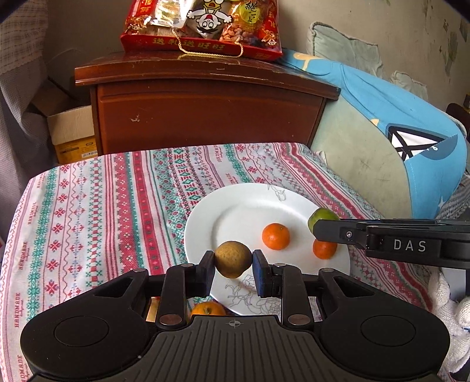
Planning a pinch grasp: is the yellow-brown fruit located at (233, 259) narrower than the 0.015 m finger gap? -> no
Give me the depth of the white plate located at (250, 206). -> 0.299 m
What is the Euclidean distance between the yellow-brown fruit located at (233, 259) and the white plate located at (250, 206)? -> 0.159 m
